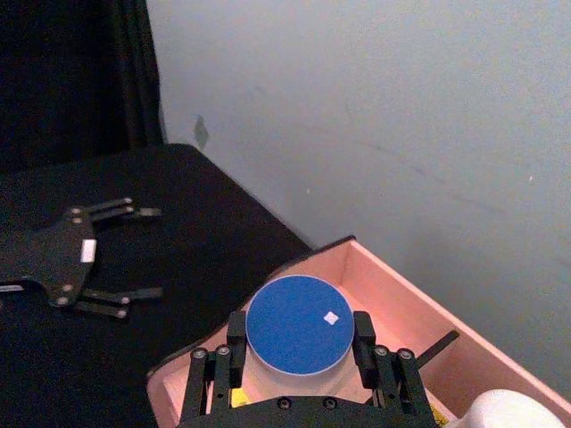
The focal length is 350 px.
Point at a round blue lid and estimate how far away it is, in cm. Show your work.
Position in the image: (298, 316)
Edge pixels: (246, 325), (352, 325)
Size in the image = 352 - 246 = 106 px
Actual size ≈ 4.6 cm
Depth = focal length * actual size / size in the image = 350 * 4.6 / 106 = 15.2 cm
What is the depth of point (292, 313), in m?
0.155
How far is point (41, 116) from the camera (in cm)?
73.7
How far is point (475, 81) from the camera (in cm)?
26.8
